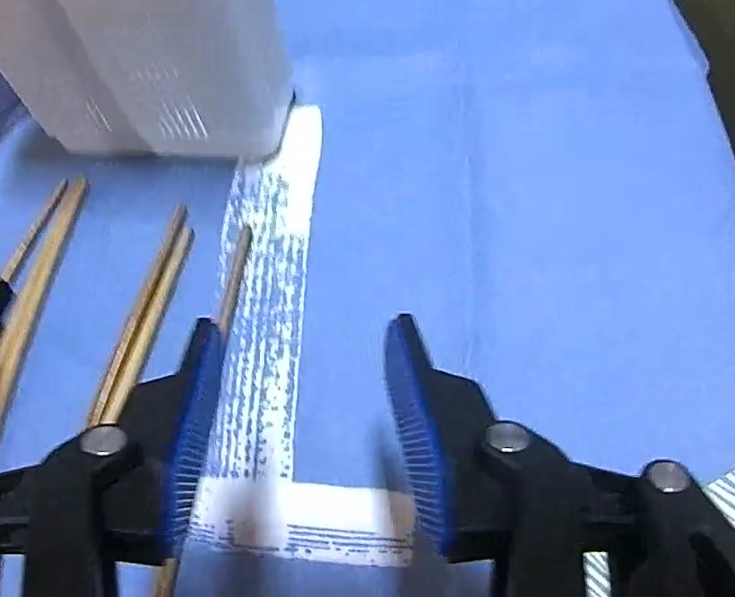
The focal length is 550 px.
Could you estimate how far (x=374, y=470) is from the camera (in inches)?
7.52

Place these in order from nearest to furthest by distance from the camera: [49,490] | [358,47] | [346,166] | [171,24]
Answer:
1. [49,490]
2. [171,24]
3. [346,166]
4. [358,47]

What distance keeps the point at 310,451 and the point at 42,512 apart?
0.14m

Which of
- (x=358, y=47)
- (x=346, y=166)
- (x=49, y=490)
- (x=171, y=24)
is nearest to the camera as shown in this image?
(x=49, y=490)

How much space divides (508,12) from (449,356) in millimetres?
207

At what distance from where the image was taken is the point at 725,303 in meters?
0.20

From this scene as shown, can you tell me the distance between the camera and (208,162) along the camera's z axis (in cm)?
25.7

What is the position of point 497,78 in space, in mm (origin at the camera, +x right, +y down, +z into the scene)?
(69, -109, 261)

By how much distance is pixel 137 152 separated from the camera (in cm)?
26.1

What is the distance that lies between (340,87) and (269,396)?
0.16 metres

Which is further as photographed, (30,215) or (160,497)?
(30,215)

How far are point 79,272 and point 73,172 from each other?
67mm

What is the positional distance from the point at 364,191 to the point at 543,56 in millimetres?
129

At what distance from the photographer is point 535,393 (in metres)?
0.20

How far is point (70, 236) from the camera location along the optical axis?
0.804 ft

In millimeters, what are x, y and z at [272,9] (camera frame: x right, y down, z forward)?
(-39, -124, 213)

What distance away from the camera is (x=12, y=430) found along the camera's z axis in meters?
0.20

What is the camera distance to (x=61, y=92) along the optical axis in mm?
219

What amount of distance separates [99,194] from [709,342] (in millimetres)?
292

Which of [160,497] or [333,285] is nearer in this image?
[160,497]

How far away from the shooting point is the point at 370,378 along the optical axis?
205 mm

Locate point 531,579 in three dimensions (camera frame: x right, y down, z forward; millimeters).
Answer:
(21, 35, 59)

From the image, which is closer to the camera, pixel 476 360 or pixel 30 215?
pixel 476 360
